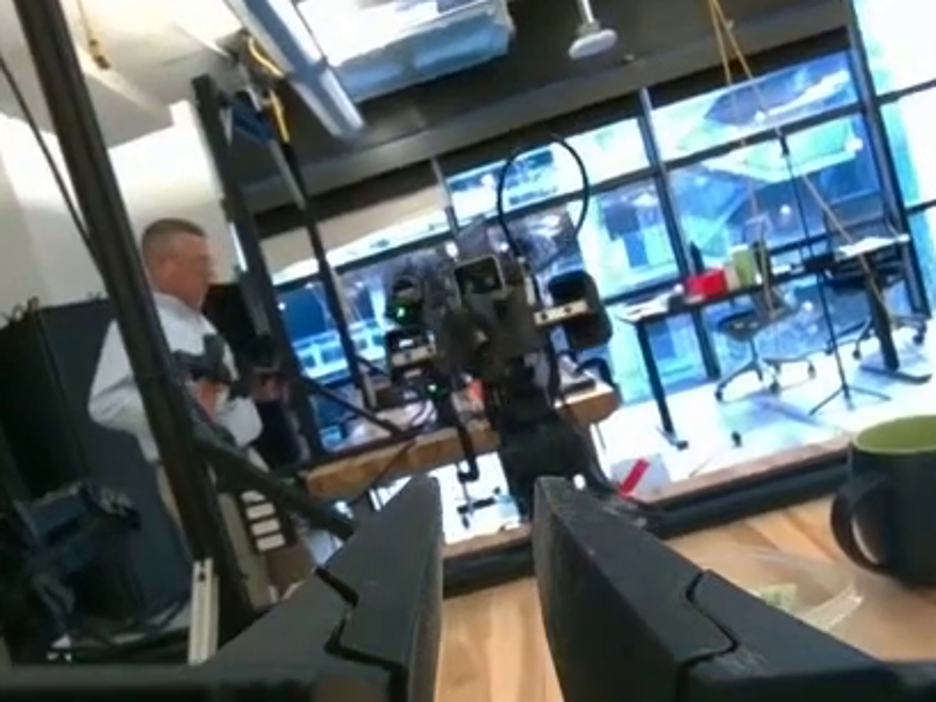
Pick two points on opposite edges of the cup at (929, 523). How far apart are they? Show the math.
True size: about 12.1 cm
Edges: (929, 416), (929, 586)
Apparent size = 586 - 416 = 170 px
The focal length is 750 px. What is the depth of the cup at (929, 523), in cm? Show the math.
Depth = focal length * true size / apparent size = 750 * 12.1 / 170 = 53.4 cm
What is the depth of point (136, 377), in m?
0.769
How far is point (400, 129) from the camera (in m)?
4.685
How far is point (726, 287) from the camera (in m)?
4.470
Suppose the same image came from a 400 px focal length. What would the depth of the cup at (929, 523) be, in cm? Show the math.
Depth = focal length * true size / apparent size = 400 * 12.1 / 170 = 28.5 cm
